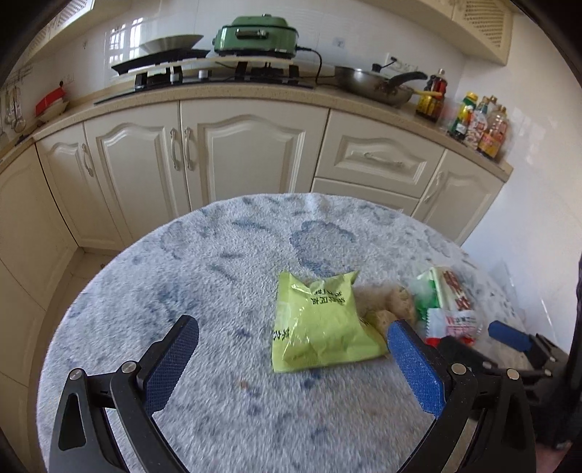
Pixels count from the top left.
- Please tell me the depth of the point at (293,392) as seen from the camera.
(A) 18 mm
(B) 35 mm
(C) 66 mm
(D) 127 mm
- D
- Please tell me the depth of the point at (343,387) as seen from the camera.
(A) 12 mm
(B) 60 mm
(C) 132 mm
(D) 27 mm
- C
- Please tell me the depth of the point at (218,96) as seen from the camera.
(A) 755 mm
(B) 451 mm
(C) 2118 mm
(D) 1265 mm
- B
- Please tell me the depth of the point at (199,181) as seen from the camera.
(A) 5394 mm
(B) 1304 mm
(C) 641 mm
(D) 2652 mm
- C
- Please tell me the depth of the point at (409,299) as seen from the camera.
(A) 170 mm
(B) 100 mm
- A
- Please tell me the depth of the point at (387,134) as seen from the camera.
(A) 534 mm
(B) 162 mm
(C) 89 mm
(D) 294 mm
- A
